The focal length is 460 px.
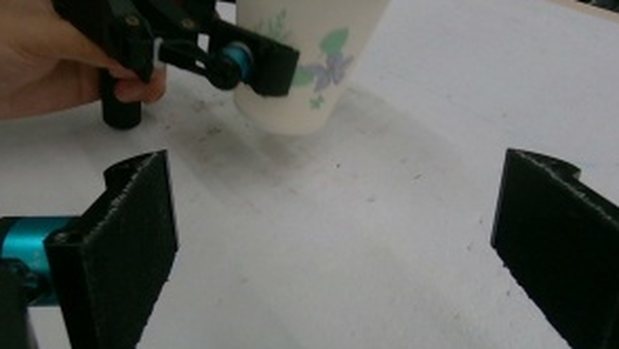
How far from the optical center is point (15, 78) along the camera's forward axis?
0.234m

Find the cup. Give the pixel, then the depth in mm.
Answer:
(316,38), 201 mm

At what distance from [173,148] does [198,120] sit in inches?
1.17

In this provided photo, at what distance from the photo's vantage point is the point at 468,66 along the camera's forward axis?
345mm

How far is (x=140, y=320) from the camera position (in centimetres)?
8.6

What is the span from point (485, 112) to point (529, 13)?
17.0 cm

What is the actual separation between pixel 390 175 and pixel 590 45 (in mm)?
232

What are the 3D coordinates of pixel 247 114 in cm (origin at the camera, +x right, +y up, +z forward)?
(-3.1, 3.0, 23.3)

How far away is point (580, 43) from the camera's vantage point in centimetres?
37.1

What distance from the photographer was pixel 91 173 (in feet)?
0.850

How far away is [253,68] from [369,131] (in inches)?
4.27

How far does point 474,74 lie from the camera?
33.7cm

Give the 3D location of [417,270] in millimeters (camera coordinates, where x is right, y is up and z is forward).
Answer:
(50, -44, 209)

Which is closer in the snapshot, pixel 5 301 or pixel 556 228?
pixel 5 301

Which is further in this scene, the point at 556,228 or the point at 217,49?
the point at 217,49

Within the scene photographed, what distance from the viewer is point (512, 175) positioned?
0.335 ft

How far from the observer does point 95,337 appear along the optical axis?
0.070 metres

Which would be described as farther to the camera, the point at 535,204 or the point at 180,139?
the point at 180,139
